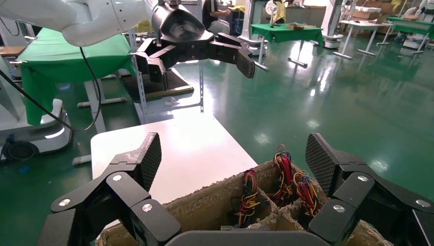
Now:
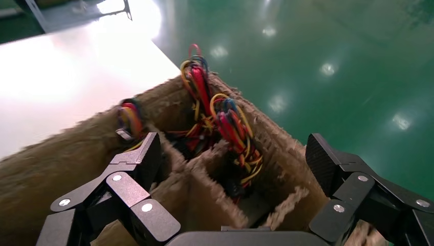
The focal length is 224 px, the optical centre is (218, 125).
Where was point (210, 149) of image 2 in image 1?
[290, 204]
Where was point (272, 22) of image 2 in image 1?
[319, 118]
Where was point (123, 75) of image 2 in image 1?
[210, 154]
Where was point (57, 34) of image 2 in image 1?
[166, 122]
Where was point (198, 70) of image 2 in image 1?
[286, 159]
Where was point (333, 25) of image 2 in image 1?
[379, 124]
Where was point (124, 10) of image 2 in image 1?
[199, 104]
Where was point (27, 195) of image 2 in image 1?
[196, 213]
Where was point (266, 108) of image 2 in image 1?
hidden
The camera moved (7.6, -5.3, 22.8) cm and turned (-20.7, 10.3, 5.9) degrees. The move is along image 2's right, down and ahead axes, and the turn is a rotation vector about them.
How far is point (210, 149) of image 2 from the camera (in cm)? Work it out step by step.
Match in image 1: (290, 204)
Lens distortion: small
Without the rotation = (290, 204) rotated by (20.7, -10.3, -5.9) degrees = (248, 114)
Shift in x = 248 − 210 = 38 px
Pixels from centre = 248 − 218 = 30 px
Depth = (focal length × move right − pixels from centre × move ahead) ÷ shift = (224 × 7.6 − 30 × 22.8) ÷ 38 = (1702.4 − 684) ÷ 38 = 1018.4 ÷ 38 = 26.8 cm
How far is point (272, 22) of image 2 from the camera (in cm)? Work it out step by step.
Match in image 1: (319, 118)
Lens distortion: small
Without the rotation = (319, 118) rotated by (20.7, -10.3, -5.9) degrees = (274, 27)
Shift in y = 27 − 22 = 5 px, too small to triangulate
Depth by eye ≈ 213.3 cm
